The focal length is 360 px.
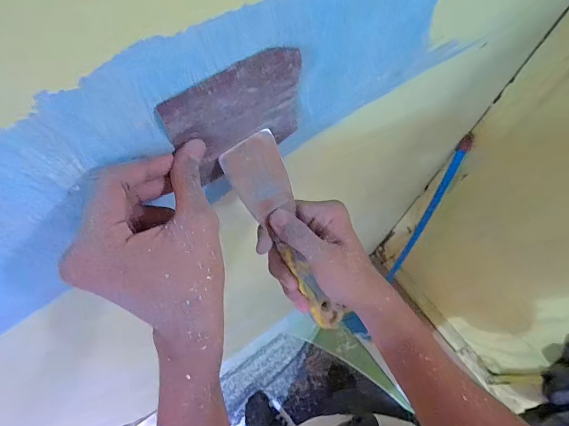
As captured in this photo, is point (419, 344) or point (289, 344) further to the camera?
point (289, 344)

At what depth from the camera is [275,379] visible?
1409 millimetres

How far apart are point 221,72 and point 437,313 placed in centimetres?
146.0

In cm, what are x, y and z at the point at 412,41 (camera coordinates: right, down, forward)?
(11.5, -15.4, 33.0)

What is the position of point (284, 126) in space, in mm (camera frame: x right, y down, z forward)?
(-1, -70, 288)

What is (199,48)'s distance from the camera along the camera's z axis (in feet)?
0.604

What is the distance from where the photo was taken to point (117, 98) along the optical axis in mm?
177

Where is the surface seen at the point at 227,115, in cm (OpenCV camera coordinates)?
(-3.8, -6.5, 23.8)

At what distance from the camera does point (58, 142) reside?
0.572 ft

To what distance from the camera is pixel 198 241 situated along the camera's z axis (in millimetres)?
211

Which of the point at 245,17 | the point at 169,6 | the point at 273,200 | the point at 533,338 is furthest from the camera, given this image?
the point at 533,338

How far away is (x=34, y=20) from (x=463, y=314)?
4.790 ft

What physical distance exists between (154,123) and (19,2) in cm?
52.4

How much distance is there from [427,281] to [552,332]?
1.323ft

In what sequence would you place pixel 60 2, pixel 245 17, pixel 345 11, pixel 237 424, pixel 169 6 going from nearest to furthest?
pixel 245 17
pixel 345 11
pixel 60 2
pixel 169 6
pixel 237 424

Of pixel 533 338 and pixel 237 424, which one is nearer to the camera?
pixel 533 338

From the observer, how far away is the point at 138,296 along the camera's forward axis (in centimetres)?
20.0

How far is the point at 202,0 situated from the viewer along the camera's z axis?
672mm

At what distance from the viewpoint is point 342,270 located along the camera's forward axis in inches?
11.30

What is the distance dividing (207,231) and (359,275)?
0.141 metres

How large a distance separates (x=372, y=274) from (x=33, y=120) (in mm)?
259

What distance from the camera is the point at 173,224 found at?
210mm

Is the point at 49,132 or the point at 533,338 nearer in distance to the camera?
the point at 49,132
